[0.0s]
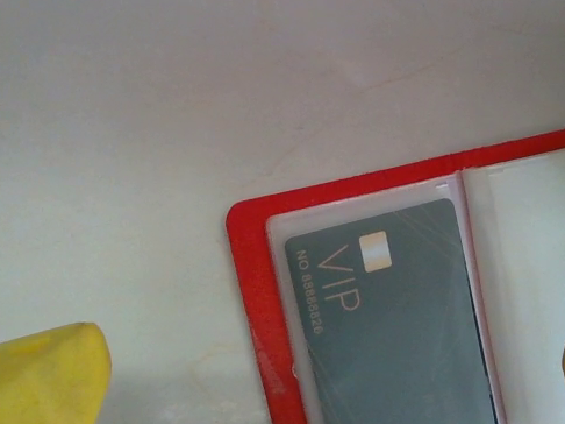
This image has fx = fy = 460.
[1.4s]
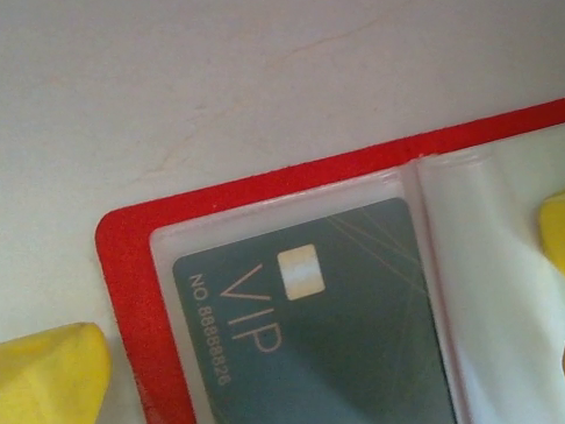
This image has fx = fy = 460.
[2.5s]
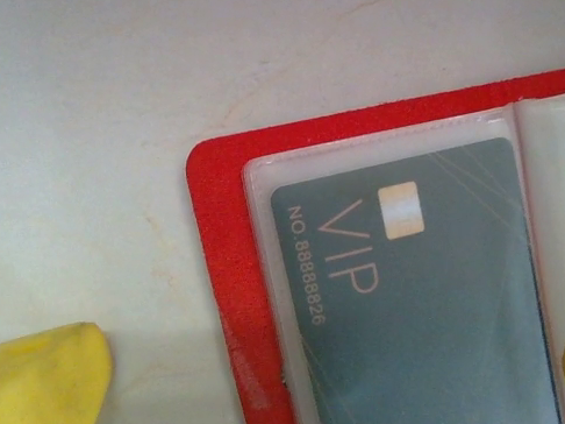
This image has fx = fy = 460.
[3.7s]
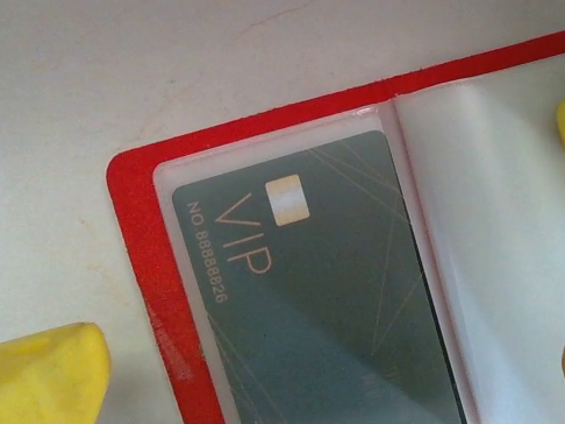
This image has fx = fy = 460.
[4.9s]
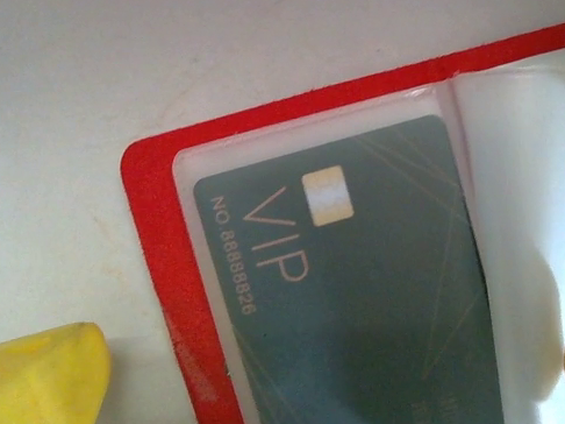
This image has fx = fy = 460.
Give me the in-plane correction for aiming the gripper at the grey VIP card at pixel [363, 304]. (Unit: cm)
Right: 0.6 centimetres; up: 0.1 centimetres

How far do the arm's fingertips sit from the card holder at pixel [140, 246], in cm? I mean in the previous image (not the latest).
5.8 centimetres

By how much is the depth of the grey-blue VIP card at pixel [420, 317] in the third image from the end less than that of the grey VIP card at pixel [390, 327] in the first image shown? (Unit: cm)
4.4 centimetres

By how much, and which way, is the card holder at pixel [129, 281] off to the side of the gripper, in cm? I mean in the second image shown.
Left: 4.7 centimetres

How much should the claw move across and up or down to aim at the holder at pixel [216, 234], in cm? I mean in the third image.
Left: 2.6 centimetres; up: 1.7 centimetres

